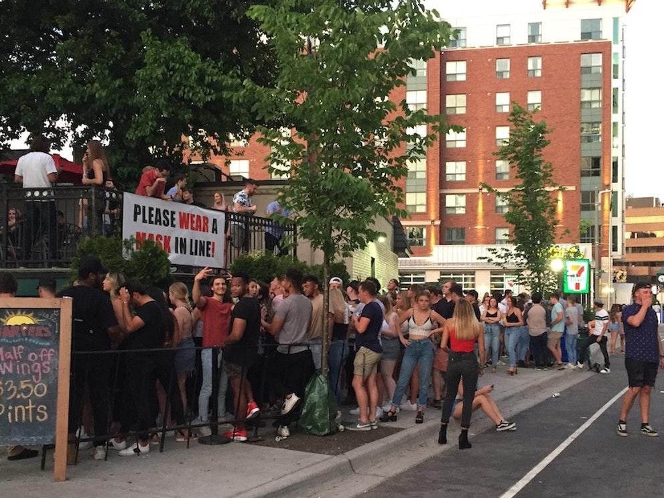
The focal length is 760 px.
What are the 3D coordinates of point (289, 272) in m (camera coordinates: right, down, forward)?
(-0.52, 0.29, 9.28)

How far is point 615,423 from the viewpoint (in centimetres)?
1128

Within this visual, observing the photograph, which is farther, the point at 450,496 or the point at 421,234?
the point at 421,234

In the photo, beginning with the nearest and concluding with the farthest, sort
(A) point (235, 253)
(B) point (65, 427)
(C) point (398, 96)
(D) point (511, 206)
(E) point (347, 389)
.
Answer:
(B) point (65, 427), (E) point (347, 389), (A) point (235, 253), (D) point (511, 206), (C) point (398, 96)

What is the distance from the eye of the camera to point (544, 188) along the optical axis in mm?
24159

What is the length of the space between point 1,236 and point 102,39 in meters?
7.66

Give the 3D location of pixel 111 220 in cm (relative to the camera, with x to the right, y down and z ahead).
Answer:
(-326, -42, 1122)

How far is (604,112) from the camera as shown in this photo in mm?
61916

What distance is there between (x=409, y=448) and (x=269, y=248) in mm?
7411

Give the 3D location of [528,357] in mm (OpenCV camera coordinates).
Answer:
(5501, 3041, 21198)

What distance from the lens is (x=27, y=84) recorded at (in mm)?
17249

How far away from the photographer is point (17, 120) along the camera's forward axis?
18442 mm

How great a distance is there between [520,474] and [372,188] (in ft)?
14.0

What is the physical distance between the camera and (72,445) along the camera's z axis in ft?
24.1

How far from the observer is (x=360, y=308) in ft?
36.0

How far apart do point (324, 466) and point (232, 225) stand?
712cm

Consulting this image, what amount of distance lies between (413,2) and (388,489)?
6052 mm

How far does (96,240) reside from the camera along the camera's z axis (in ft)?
32.9

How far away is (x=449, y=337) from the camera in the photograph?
9514 mm

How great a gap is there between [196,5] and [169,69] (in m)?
1.63

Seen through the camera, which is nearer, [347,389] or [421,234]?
[347,389]

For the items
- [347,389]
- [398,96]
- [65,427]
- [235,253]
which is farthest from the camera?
[398,96]

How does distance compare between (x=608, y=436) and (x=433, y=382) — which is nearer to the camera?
(x=608, y=436)
